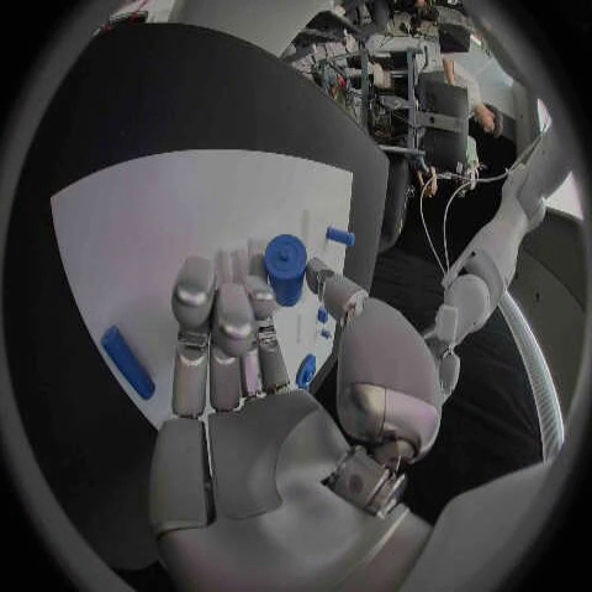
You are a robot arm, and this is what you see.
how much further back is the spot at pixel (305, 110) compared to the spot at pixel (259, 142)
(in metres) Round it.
Estimated 0.02 m.
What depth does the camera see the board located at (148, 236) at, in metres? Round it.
Somewhere near 0.08 m.
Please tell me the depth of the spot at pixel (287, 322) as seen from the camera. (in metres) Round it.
Around 0.24 m.
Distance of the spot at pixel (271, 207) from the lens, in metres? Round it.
About 0.16 m from the camera.
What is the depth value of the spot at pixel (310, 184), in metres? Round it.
That's 0.19 m.
